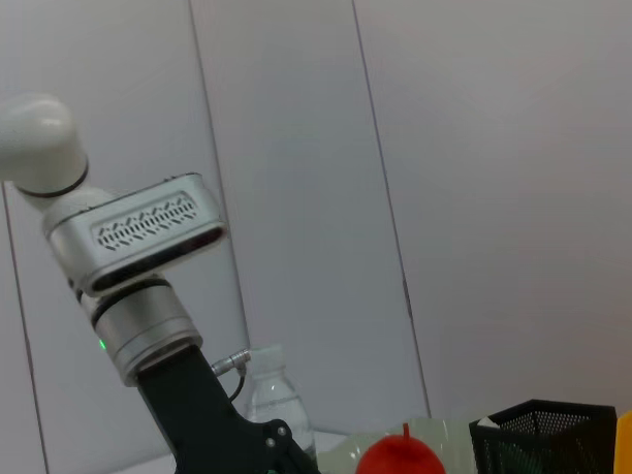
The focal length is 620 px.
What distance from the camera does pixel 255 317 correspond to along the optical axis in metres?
1.042

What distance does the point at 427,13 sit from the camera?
691 mm

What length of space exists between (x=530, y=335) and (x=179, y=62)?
724 millimetres

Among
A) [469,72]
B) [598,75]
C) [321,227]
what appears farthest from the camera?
[321,227]

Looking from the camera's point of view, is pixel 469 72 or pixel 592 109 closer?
pixel 592 109

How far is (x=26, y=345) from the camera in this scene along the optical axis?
869mm

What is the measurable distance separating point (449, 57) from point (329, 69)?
7.71 inches

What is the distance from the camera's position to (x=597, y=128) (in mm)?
560

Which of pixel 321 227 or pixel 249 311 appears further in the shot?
pixel 249 311

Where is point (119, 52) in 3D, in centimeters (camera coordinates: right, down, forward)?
(-30.7, -28.9, 99.3)

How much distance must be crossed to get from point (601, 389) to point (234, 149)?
0.657 metres

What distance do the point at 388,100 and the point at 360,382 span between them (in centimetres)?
37.9

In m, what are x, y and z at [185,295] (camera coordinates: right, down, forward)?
(-0.211, 0.095, 1.014)

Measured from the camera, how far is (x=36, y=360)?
87.4cm

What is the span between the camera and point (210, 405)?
0.392 m

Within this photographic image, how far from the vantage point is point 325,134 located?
0.846 m

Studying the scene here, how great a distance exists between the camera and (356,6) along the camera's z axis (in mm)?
772

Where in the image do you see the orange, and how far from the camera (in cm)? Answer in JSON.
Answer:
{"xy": [402, 465], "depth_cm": 54.6}
